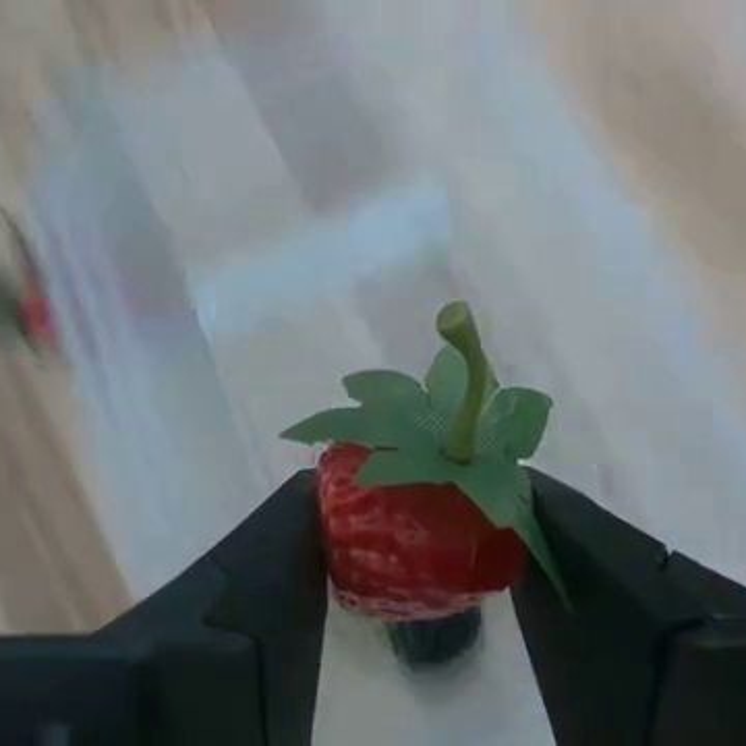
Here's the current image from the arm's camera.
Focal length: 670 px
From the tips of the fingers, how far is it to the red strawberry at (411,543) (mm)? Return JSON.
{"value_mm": 23}
